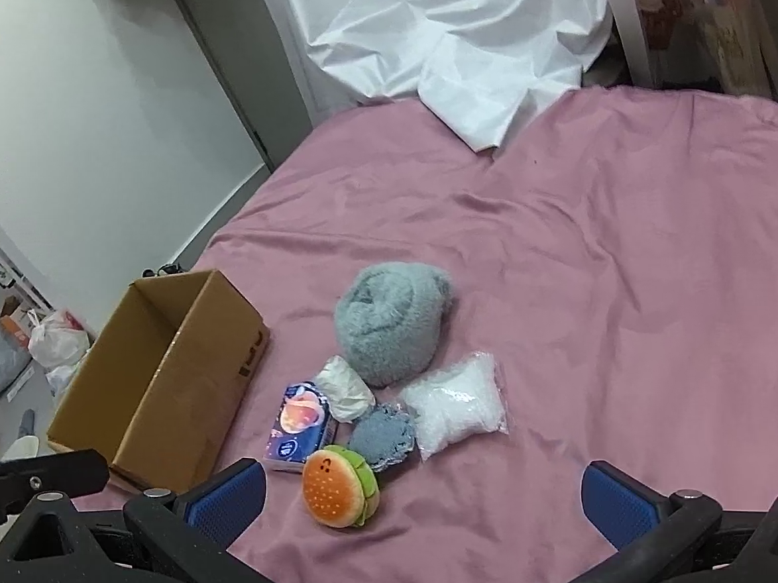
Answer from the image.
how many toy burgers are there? just one
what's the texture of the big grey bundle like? soft and fuzzy
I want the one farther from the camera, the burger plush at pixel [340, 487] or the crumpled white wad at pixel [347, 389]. the crumpled white wad
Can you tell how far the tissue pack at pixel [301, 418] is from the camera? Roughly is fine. about 357 mm
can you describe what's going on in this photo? a gripper with two dark jaws is held over a pink sheet where a few small things are grouped together, including a toy burger, a fluffy grey bundle and a clear bag of white stuff. an open cardboard box sits to the left of them. a white sheet hangs at the far edge, and there's a pale wall on the left.
